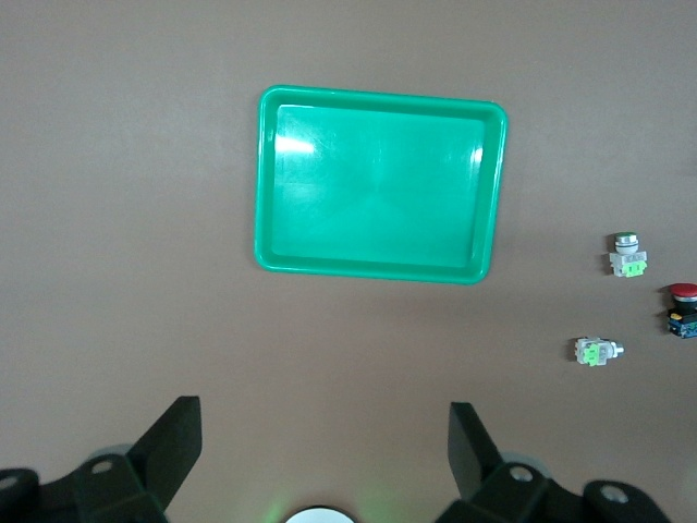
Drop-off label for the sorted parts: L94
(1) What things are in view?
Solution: A green tray, two small white and green parts, a red-topped part, black gripper fingers and a white round object at the bottom edge.
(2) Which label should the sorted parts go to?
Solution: The sorted parts should go to L94.
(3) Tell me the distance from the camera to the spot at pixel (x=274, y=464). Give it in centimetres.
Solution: 69.3 cm
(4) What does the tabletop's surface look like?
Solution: Plain, matte greyish-brown
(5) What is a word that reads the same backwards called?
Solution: It is called a palindrome.
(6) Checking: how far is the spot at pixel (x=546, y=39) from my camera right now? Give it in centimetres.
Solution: 57.3 cm
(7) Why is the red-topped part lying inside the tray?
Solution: It isn't in the tray; it's on the table near the right edge of the photo.
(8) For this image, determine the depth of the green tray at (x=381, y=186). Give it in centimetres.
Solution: 60.6 cm
